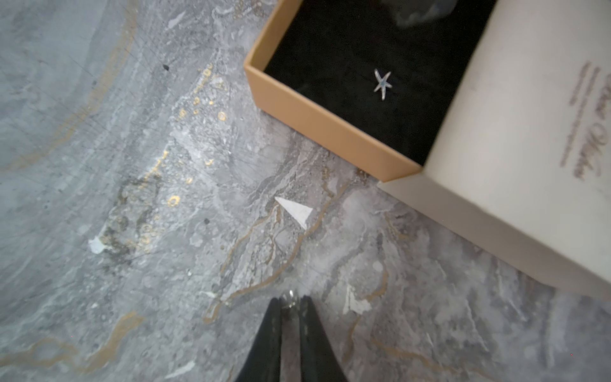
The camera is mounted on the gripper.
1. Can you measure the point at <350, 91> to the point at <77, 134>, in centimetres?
That's roughly 13.6 cm.
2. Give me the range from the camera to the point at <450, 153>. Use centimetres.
Close to 7.4 cm.
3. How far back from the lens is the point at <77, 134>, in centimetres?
Its depth is about 10.7 cm.
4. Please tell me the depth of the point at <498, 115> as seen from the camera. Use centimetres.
7.6 cm, roughly.
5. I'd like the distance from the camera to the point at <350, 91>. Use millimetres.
That's 95 mm.
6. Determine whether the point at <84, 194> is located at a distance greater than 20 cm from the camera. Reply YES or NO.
NO
